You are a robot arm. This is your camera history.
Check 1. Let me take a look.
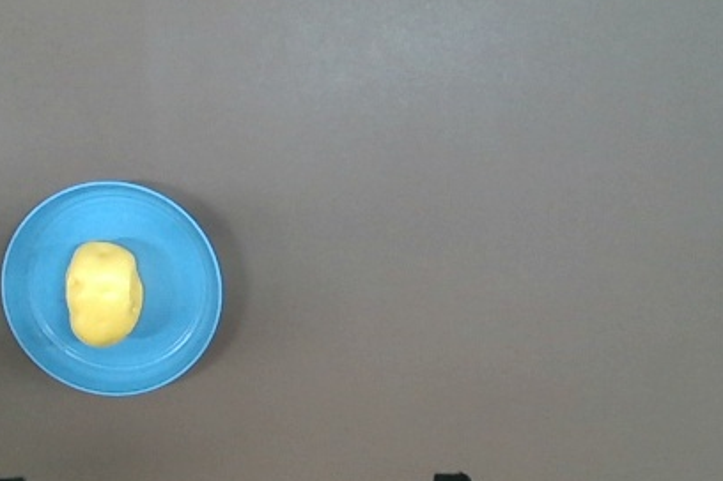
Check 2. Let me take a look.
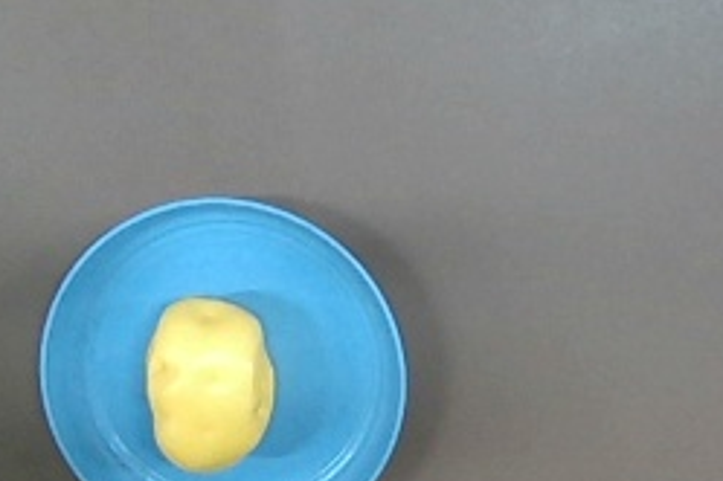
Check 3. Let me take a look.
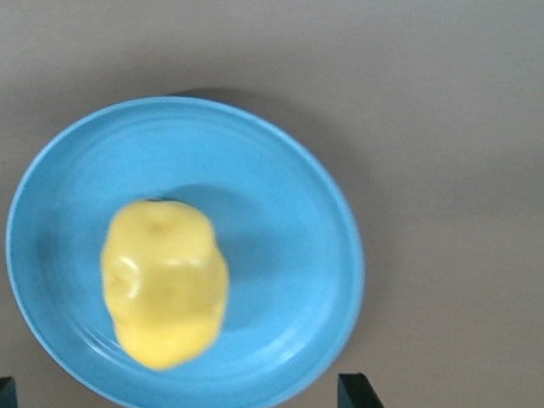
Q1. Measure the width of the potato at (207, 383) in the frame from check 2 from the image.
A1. about 6.7 centimetres

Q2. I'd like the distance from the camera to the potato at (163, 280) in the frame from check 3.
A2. about 27.5 centimetres

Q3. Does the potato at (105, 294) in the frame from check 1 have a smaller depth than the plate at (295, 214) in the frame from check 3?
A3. no

